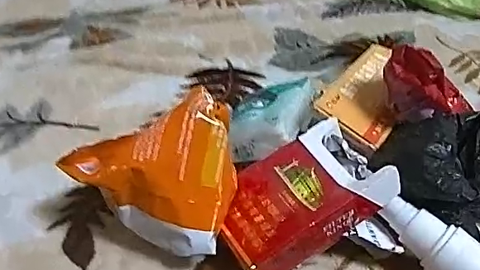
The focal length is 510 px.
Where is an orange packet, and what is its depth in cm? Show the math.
Pixel: (166, 178)
Endpoints: (139, 129), (204, 254)
Span in pixels = √((204 − 139)² + (254 − 129)²) = 141 px
Physical span ≈ 6.3 cm
Depth = focal length × physical span ÷ span in pixels = 510 × 6.3 ÷ 141 = 22.8 cm
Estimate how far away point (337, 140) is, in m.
0.267
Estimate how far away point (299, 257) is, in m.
0.238
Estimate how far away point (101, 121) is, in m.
0.327
